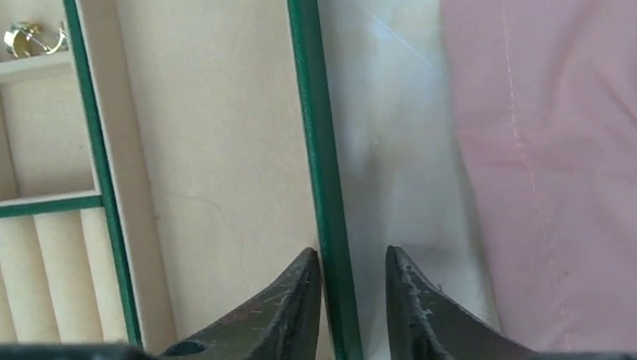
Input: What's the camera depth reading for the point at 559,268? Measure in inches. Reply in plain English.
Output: Measured from the camera, the point at 559,268 is 4.7 inches away.
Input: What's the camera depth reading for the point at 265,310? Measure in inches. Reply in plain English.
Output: Measured from the camera, the point at 265,310 is 3.7 inches away.
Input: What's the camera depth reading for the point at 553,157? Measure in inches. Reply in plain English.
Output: Measured from the camera, the point at 553,157 is 4.9 inches away.
